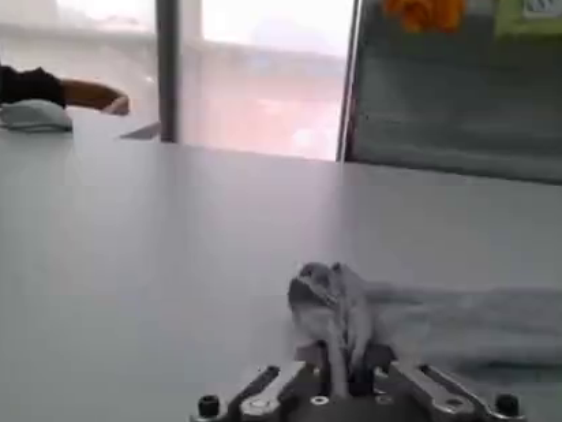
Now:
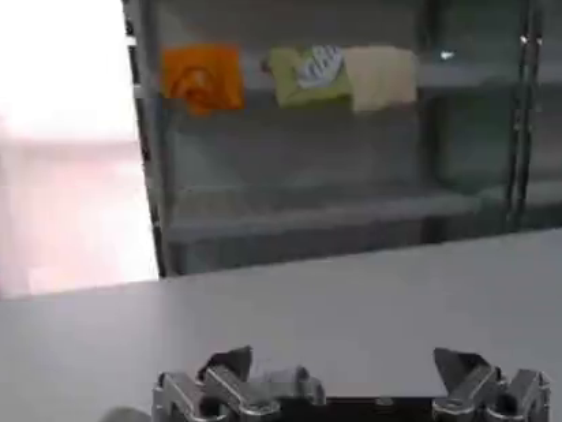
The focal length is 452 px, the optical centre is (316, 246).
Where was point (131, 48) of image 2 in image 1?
out of view
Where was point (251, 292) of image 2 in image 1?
[473, 191]
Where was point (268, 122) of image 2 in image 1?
[463, 59]
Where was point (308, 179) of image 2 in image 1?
[489, 127]
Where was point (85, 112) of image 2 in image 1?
[286, 25]
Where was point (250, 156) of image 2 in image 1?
[436, 91]
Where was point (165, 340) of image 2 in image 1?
[404, 205]
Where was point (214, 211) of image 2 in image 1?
[394, 136]
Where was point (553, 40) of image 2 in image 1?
out of view
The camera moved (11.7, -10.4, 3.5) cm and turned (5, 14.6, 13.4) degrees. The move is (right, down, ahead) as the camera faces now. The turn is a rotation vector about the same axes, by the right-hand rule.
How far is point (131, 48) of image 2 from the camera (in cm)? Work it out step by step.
Same point in image 1: out of view, so can't triangulate
Estimated depth ≈ 91.3 cm
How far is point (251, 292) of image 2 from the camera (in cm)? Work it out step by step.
Same point in image 1: (473, 191)
Lens distortion: small
Corrected for the turn = (473, 191) rotated by (-5, -14.6, -13.4) degrees = (341, 212)
Parallax in x = 341 - 251 = 90 px
Pixels from centre = 341 - 316 = 25 px
Depth = (focal length × move right - pixels from centre × move ahead) / parallax = (452 × 11.7 - 25 × 3.5) / 90 = (5288.4 - 87.5) / 90 = 5200.9 / 90 = 57.8 cm
